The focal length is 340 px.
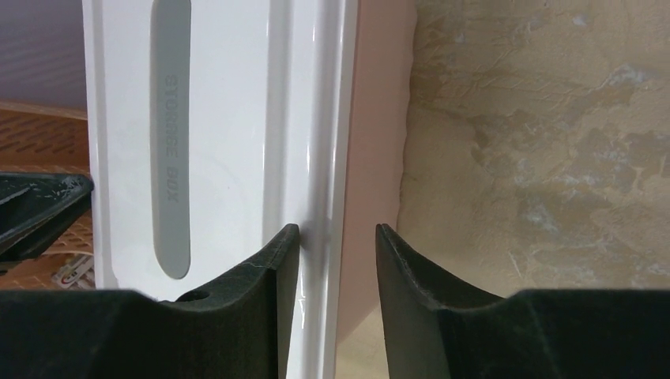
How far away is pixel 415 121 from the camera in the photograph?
0.282 meters

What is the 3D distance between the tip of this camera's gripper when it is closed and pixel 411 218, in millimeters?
153

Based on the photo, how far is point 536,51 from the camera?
0.768 ft

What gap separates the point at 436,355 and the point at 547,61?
0.243 metres

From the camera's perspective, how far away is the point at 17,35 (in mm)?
426

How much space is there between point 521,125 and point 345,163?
15.8cm

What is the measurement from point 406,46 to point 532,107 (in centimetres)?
10.1

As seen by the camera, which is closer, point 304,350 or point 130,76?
point 304,350

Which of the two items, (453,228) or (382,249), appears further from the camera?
(453,228)

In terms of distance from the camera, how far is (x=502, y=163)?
0.250 meters

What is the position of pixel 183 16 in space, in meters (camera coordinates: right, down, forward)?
(-0.085, -0.096, 0.183)

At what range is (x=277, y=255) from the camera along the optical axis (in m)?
0.104

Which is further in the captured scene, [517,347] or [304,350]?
[304,350]

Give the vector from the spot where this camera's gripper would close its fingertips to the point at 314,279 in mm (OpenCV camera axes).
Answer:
(-10, 23, 6)

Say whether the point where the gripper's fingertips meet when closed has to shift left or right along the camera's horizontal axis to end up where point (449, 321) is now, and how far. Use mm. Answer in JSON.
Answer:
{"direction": "right", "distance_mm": 17}

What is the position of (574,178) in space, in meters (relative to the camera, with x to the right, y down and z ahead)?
(0.156, -0.011, 0.228)

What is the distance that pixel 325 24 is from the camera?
0.460ft

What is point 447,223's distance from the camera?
27.4 cm

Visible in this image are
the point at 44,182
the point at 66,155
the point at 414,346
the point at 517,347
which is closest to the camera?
the point at 517,347

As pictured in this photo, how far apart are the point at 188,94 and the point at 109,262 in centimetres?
15.3

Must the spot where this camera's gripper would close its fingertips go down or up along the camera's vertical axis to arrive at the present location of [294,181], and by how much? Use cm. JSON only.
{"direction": "up", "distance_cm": 2.1}

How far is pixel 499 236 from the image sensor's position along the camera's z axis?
25.5cm

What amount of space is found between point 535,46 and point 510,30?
21 mm

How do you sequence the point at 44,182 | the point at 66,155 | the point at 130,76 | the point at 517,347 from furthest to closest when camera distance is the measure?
the point at 66,155, the point at 44,182, the point at 130,76, the point at 517,347

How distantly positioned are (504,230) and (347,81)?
0.175 metres

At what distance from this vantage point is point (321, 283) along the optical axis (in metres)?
0.156

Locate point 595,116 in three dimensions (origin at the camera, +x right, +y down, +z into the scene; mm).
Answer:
(164, -51, 220)
